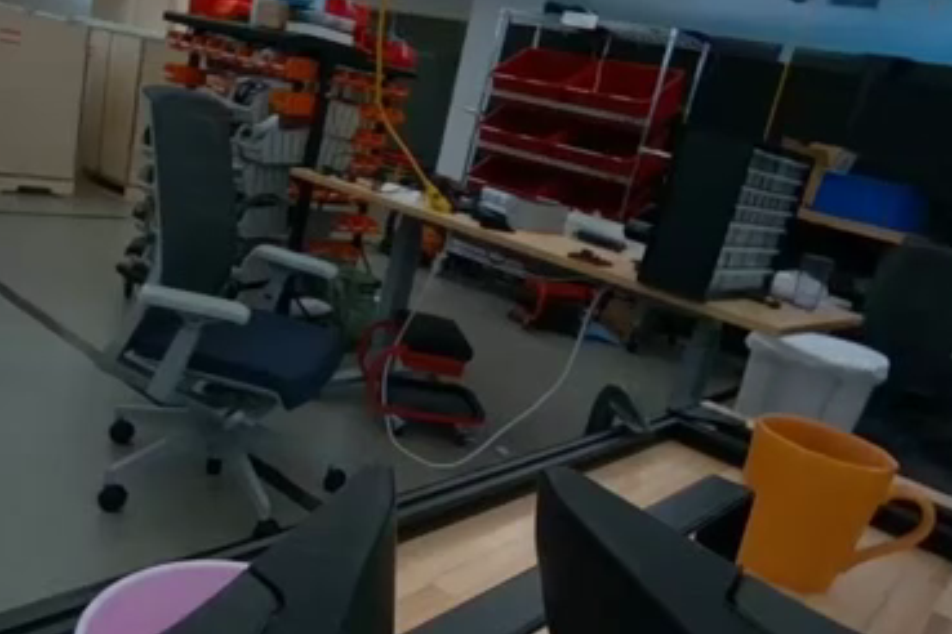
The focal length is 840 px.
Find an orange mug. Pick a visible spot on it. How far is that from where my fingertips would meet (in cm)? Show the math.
Where the fingertips would meet: at (475, 514), depth ~ 11.0 cm
Orange mug: at (824, 498), depth ~ 53.6 cm
Forward = object depth - fingertip depth = 53.6 - 11.0 = 42.6 cm
Right of the fingertips ~ 26.5 cm
Down from the fingertips ~ 6.5 cm
Distance = sqrt(forward**2 + right**2 + down**2) = sqrt(42.6**2 + 26.5**2 + 6.5**2) = 50.6 cm
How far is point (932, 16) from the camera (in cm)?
397.4
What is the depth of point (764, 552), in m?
0.564
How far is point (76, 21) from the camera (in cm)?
464.1
